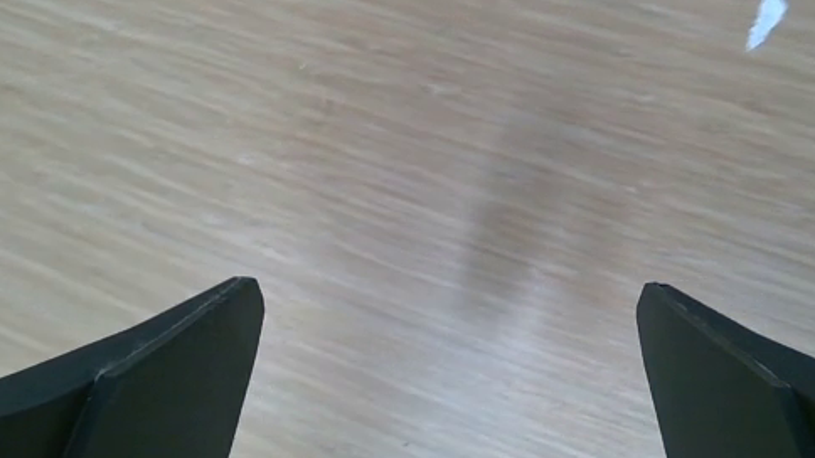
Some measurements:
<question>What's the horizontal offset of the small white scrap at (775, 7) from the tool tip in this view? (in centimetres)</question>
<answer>Estimate: 14.1 cm to the right.</answer>
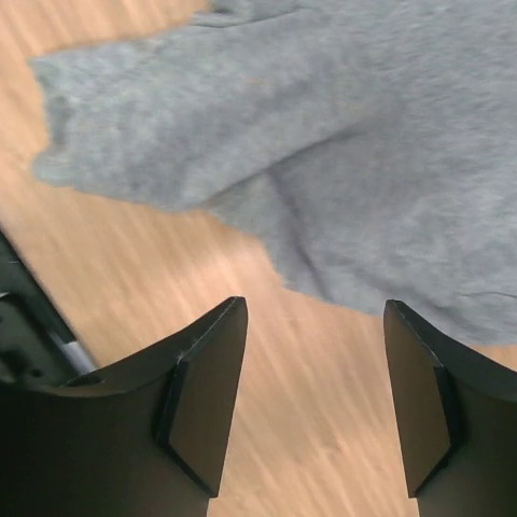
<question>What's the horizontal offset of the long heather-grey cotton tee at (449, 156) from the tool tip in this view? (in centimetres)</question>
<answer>Estimate: 7.4 cm to the right.</answer>
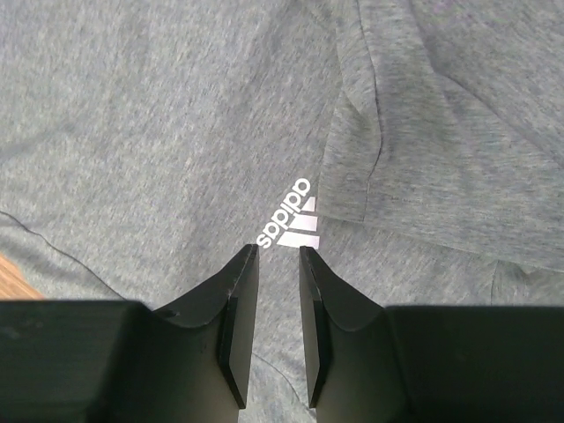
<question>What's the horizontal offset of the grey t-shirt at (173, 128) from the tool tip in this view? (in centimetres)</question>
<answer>Estimate: 7.0 cm to the left.</answer>
